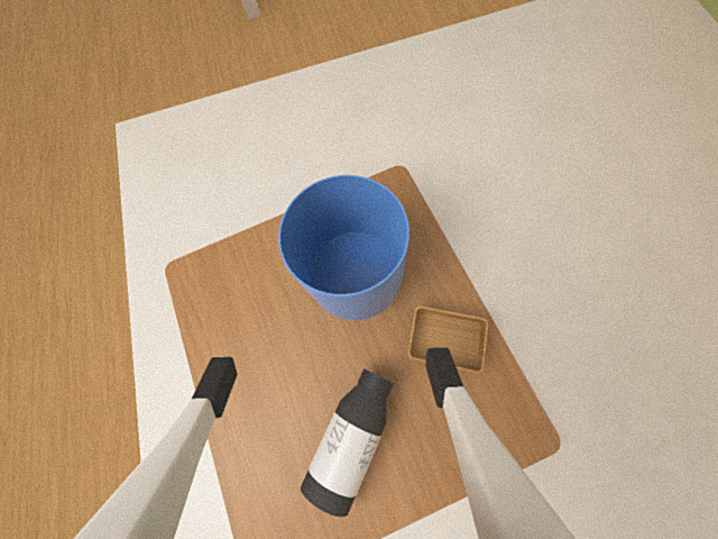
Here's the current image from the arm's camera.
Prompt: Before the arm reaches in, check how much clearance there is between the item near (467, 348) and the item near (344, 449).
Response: 27 mm

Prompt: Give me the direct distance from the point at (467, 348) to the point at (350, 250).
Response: 152 mm

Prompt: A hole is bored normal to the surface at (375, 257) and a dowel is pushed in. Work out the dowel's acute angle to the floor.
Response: 90°

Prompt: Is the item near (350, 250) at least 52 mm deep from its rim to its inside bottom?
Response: yes

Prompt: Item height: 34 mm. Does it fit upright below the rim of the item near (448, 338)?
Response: no

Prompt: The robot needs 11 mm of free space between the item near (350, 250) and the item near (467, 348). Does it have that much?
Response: yes

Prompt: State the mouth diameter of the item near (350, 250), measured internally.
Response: 95 mm

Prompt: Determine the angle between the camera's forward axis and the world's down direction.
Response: 18°

